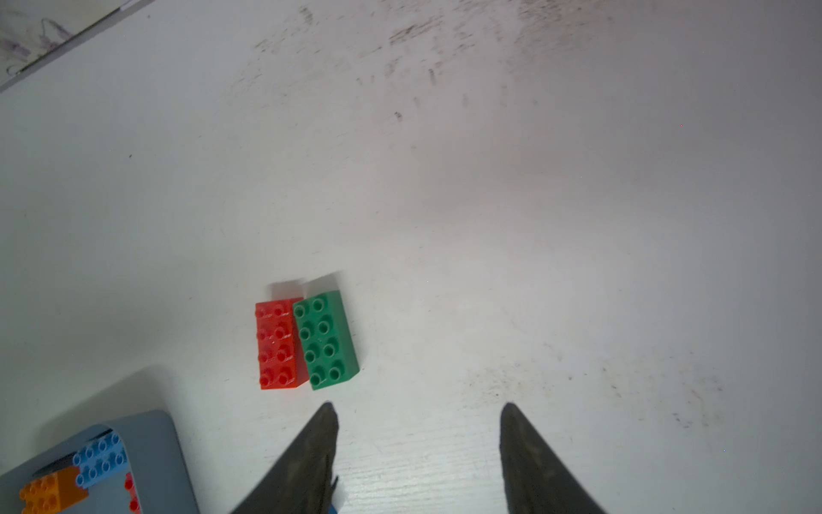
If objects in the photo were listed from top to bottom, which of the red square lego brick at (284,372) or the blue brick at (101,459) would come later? the blue brick
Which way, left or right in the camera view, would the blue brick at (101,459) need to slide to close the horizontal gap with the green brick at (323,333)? right
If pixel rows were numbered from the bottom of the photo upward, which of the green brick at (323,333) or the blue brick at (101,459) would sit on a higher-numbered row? the green brick
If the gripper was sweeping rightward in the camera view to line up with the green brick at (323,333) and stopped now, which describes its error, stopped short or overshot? overshot
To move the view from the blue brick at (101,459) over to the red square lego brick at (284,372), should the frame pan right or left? right
